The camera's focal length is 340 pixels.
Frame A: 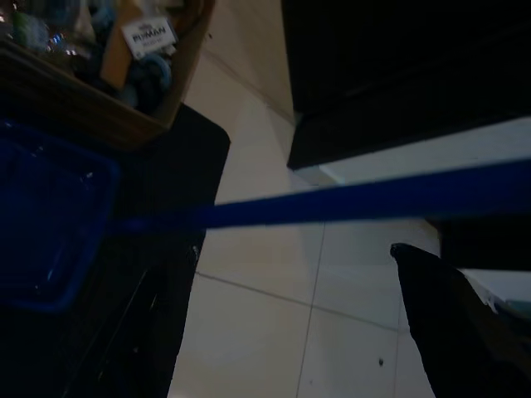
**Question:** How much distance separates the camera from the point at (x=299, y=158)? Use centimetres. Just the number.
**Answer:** 92.2

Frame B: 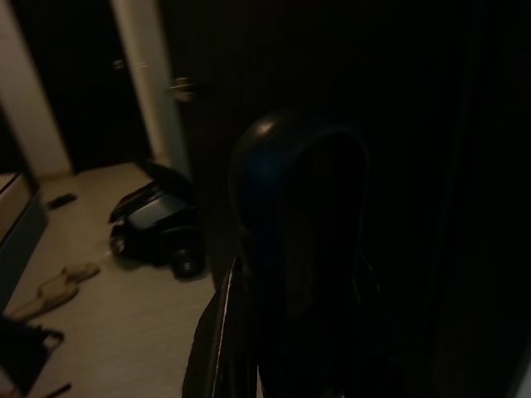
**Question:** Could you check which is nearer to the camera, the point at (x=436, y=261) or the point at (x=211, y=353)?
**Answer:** point at (x=211, y=353)

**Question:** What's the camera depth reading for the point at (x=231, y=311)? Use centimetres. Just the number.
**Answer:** 7.6

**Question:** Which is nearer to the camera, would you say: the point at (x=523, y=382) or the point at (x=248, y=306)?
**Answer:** point at (x=248, y=306)

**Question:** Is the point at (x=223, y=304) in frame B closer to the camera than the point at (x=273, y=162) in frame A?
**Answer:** yes

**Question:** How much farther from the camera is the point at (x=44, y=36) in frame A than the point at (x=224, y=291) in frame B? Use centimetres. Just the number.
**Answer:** 37.2

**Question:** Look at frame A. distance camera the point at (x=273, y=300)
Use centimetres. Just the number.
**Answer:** 86.8

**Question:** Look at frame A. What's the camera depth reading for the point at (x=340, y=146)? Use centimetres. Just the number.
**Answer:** 83.8

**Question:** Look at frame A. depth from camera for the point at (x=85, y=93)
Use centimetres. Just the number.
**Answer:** 45.8

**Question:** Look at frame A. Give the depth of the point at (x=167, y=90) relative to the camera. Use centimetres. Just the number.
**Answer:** 56.6

